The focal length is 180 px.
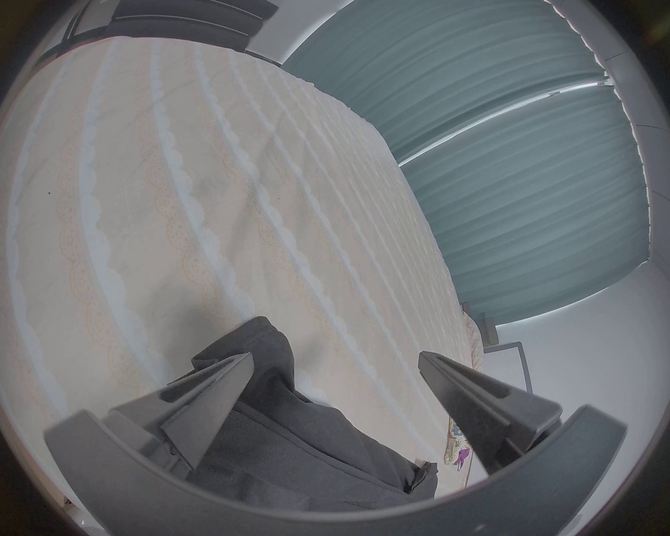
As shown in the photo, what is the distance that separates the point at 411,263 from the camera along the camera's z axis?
495 millimetres

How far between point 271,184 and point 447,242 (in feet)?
5.188

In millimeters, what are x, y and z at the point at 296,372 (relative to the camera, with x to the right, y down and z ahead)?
(-34, 95, 148)

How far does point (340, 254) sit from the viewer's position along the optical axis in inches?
10.01

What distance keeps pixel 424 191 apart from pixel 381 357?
4.728 feet

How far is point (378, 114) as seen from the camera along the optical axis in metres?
1.179

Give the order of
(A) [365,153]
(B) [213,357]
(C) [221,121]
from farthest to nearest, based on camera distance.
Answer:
(A) [365,153] > (C) [221,121] > (B) [213,357]

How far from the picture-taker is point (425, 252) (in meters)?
0.711

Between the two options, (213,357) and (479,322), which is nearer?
(213,357)

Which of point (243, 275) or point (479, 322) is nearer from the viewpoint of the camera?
point (243, 275)

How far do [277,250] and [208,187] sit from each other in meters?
0.089

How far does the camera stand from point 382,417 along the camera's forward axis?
0.688ft

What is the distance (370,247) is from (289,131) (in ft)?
0.821

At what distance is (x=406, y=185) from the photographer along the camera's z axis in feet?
3.064

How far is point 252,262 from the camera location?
5.97 inches

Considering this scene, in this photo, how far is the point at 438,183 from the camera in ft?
4.003

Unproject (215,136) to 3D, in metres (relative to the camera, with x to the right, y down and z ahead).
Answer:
(-0.132, -0.146, 0.151)

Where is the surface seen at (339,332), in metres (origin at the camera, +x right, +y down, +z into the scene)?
(0.006, 0.075, 0.205)

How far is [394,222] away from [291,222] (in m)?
0.377

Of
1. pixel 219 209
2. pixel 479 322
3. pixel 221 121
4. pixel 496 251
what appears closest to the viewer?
pixel 219 209

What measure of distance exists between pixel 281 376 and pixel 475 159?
165.4 cm

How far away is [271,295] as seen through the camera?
0.514 ft

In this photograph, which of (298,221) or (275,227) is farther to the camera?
(298,221)
